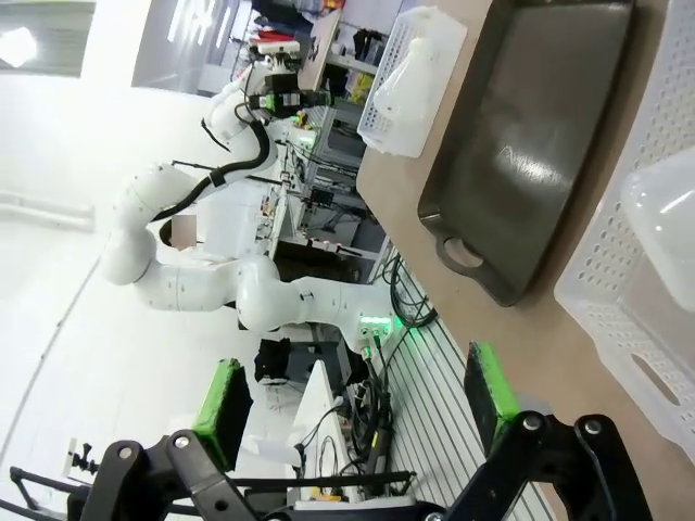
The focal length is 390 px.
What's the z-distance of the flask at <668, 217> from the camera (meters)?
approximately 0.192 m
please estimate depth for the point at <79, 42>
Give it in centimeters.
approximately 297.8 cm
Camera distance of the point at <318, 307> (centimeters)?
approximately 93.5 cm
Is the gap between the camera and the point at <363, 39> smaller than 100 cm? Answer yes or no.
no
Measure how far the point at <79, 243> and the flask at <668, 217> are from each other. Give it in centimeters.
approximately 513.6 cm
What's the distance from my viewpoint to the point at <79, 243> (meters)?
approximately 3.984 m
